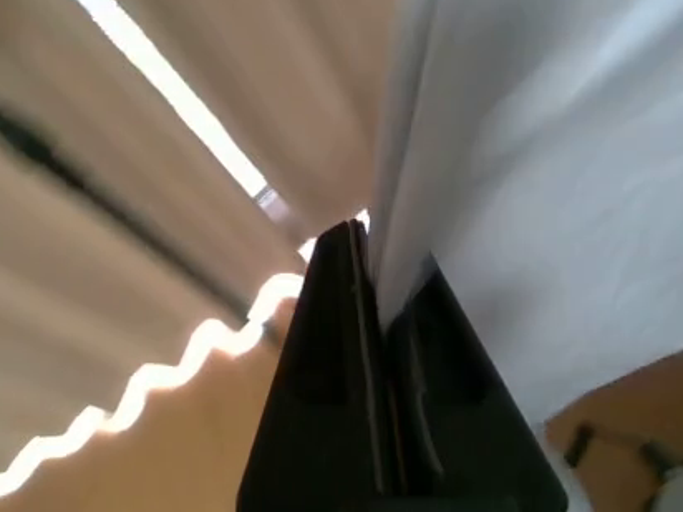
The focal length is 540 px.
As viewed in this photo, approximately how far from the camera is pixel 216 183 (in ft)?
2.904

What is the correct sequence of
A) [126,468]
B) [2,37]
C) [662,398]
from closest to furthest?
[2,37] < [662,398] < [126,468]

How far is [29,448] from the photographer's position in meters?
1.151

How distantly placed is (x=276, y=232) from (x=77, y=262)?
35.1 cm

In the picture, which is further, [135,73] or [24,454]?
[24,454]

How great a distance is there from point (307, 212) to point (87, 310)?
43.9cm

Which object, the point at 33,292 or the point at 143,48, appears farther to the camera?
the point at 33,292

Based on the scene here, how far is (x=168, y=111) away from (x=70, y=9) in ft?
0.582

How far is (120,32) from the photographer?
2.105 feet

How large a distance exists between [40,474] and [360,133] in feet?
3.516

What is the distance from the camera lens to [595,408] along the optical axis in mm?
863

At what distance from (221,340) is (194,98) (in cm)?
62.2

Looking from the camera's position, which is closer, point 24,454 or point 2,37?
point 2,37

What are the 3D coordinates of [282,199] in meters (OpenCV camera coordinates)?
(-0.109, -0.103, 0.974)

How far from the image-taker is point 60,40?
637 millimetres

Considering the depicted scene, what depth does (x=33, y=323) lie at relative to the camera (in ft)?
3.011

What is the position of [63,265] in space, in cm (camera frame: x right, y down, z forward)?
(-45.4, 1.5, 86.2)

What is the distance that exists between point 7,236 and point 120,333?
0.325 metres

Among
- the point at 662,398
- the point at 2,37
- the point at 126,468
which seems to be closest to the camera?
the point at 2,37

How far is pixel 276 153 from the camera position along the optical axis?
0.891 metres

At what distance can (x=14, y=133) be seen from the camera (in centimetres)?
39.6

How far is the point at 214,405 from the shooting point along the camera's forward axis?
3.752ft

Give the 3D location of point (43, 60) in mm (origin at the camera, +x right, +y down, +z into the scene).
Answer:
(-371, -244, 656)
